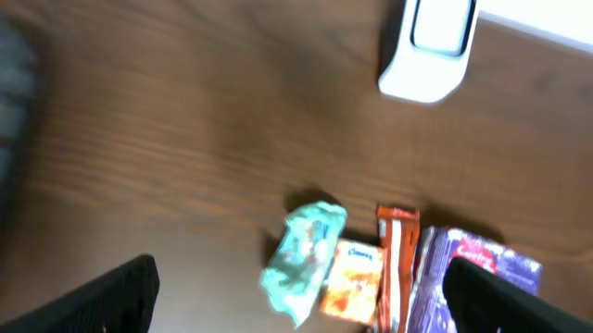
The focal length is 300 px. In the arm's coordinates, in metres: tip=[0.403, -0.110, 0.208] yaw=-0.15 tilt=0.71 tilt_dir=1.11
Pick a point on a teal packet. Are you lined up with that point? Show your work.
Teal packet: pixel (295, 272)
Spot straight below the gripper: (241, 245)
Gap right in the image ≈ 0.047 m
Gap up in the image ≈ -0.023 m
Image right, in the arm's axes = (cos(yaw), sin(yaw)) = (cos(-0.15), sin(-0.15)) = (0.989, -0.149)
Image up, in the arm's axes = (-sin(yaw), cos(yaw)) = (0.149, 0.989)
Move = gap right * image right + gap up * image up = 0.047 * (0.989, -0.149) + (-0.023) * (0.149, 0.989) = (0.043, -0.030) m
Target = tip + move = (0.403, -0.110) + (0.043, -0.030) = (0.446, -0.140) m
Distance to move = sqrt(0.043^2 + (-0.030)^2) = 0.052 m
Lined up (within 0.02 m)? 0.052 >= 0.02, so no
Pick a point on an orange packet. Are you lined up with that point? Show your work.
Orange packet: pixel (348, 304)
Spot straight below the gripper: (241, 245)
Gap right in the image ≈ 0.100 m
Gap up in the image ≈ -0.055 m
Image right, in the arm's axes = (cos(yaw), sin(yaw)) = (cos(-0.15), sin(-0.15)) = (0.989, -0.149)
Image up, in the arm's axes = (-sin(yaw), cos(yaw)) = (0.149, 0.989)
Move = gap right * image right + gap up * image up = 0.100 * (0.989, -0.149) + (-0.055) * (0.149, 0.989) = (0.091, -0.069) m
Target = tip + move = (0.403, -0.110) + (0.091, -0.069) = (0.494, -0.179) m
Distance to move = sqrt(0.091^2 + (-0.069)^2) = 0.114 m
Lined up (within 0.02 m)? 0.114 >= 0.02, so no
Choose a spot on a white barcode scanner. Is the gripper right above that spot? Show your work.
White barcode scanner: pixel (424, 66)
Spot straight below the gripper: (241, 245)
Gap right in the image ≈ 0.181 m
Gap up in the image ≈ 0.190 m
Image right, in the arm's axes = (cos(yaw), sin(yaw)) = (cos(-0.15), sin(-0.15)) = (0.989, -0.149)
Image up, in the arm's axes = (-sin(yaw), cos(yaw)) = (0.149, 0.989)
Move = gap right * image right + gap up * image up = 0.181 * (0.989, -0.149) + 0.190 * (0.149, 0.989) = (0.207, 0.161) m
Target = tip + move = (0.403, -0.110) + (0.207, 0.161) = (0.610, 0.051) m
Distance to move = sqrt(0.207^2 + 0.161^2) = 0.262 m
Lined up (within 0.02 m)? 0.262 >= 0.02, so no
